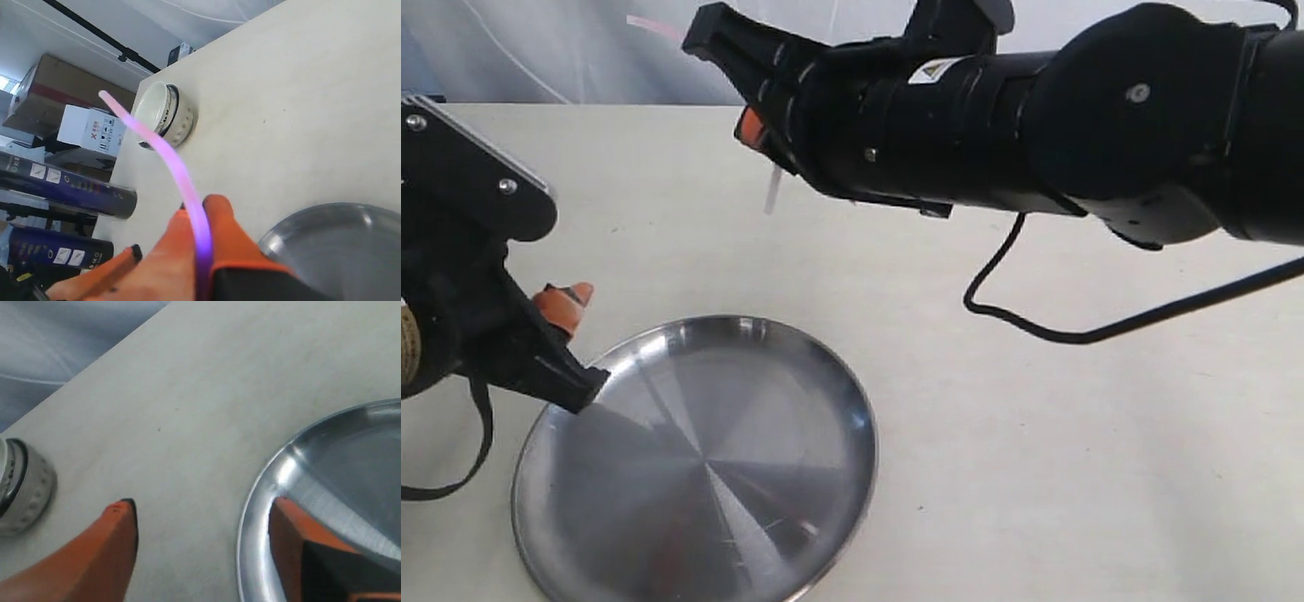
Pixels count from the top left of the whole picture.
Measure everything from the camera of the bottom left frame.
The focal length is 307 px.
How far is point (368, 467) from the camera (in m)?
0.263
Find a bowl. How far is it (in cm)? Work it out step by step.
Location: (22, 486)
Opposite edges: (27, 444), (27, 528)
Size in the image = 528 - 444 = 84 px
Real size: about 10.6 cm
Depth = focal length * real size / size in the image = 307 * 10.6 / 84 = 38.7 cm
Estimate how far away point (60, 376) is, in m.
0.623
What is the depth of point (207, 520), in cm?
30.8
